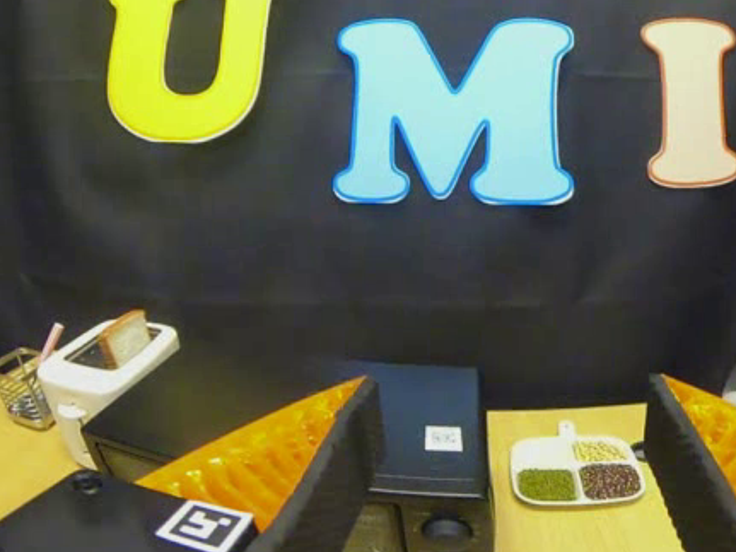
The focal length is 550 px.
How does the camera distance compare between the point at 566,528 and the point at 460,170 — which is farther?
the point at 460,170

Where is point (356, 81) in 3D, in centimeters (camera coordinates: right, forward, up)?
(-2.6, 71.9, 30.3)

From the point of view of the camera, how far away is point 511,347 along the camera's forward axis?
2.612 ft

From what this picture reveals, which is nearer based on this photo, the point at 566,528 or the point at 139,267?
the point at 566,528

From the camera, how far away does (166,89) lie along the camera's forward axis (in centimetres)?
75.5

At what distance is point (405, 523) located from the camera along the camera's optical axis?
1.281 feet

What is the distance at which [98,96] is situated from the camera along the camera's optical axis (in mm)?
776

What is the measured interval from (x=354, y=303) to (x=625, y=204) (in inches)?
16.78

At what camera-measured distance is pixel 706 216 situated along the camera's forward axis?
0.706 metres

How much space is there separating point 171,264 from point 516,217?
53.1 cm

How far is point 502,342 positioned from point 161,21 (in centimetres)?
76.5

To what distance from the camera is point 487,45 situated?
2.219 feet

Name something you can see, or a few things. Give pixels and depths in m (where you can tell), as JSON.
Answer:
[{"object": "white toaster", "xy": [105, 359]}, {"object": "small white divided dish", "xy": [578, 470], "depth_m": 0.574}, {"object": "toaster oven", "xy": [386, 491], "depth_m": 0.372}, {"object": "wire cup", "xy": [19, 387]}]

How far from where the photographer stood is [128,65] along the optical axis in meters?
0.755

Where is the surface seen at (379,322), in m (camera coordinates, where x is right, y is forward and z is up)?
(0.015, 0.808, -0.077)

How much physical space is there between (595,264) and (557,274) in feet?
0.192

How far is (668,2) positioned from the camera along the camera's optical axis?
0.621 m
